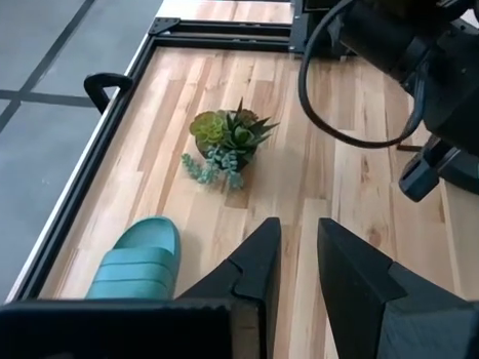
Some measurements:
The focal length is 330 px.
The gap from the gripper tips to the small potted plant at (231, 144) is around 41 cm.
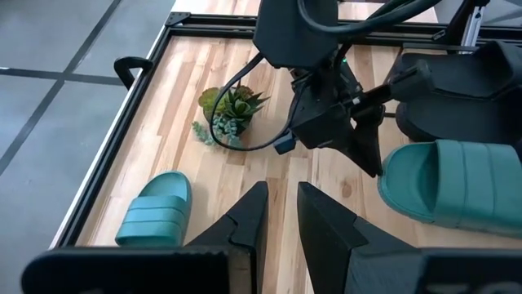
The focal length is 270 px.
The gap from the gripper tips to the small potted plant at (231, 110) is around 41 cm.
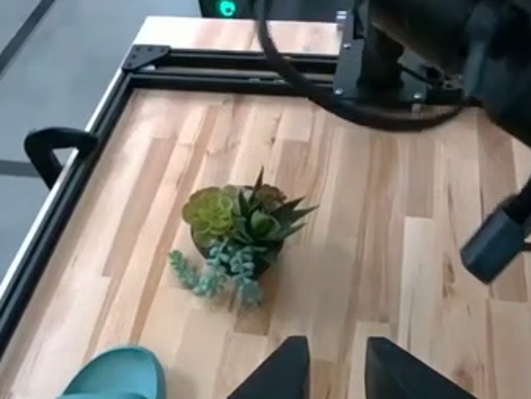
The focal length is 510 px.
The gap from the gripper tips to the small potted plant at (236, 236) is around 41 cm.
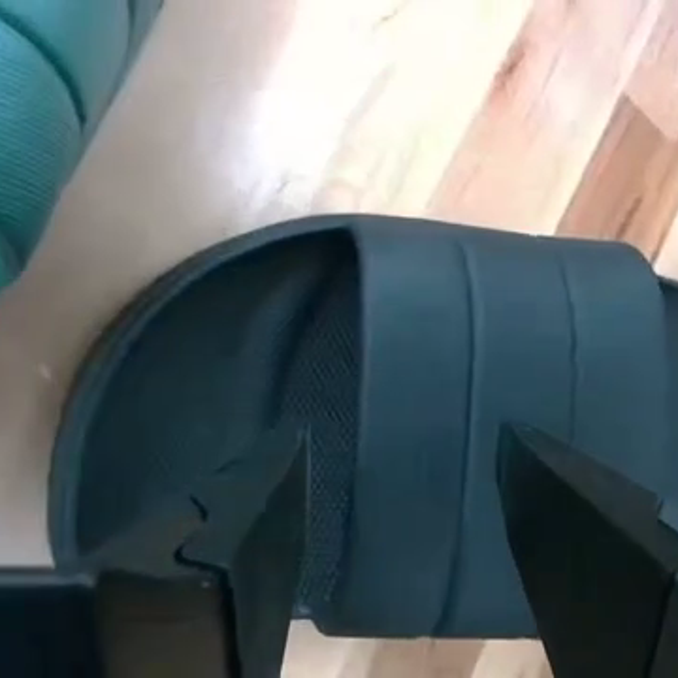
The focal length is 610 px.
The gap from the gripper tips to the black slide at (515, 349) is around 3 cm.
